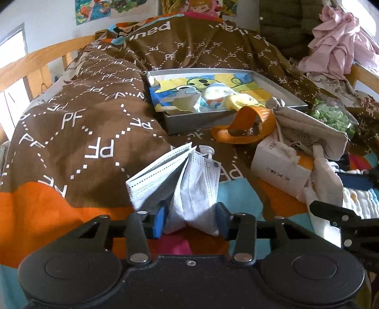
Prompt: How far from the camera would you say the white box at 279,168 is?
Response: 7.9 inches

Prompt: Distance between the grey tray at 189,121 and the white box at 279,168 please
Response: 6.3 inches

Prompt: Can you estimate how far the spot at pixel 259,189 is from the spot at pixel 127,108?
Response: 8.3 inches

